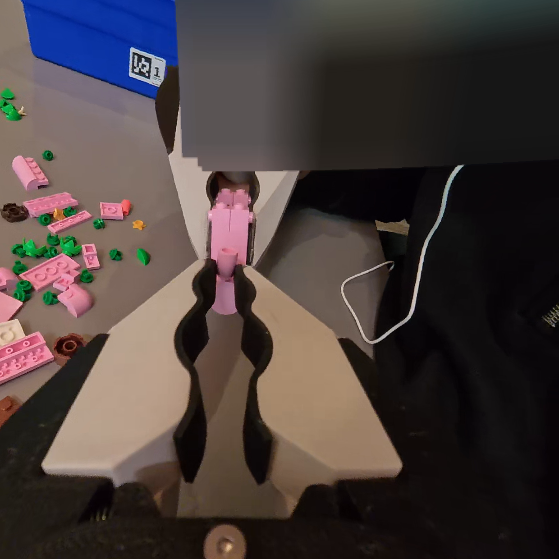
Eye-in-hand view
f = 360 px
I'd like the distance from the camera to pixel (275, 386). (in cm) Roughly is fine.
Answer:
Depth: 8 centimetres.
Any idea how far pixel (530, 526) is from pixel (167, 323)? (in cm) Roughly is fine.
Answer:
Roughly 21 centimetres.
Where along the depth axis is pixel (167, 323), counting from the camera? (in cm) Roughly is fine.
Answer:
Estimated at 9 centimetres.
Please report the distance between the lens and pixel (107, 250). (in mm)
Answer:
Approximately 243 millimetres.
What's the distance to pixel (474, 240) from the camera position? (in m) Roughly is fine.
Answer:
Roughly 0.25 metres from the viewpoint.
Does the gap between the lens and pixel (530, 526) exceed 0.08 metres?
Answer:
yes
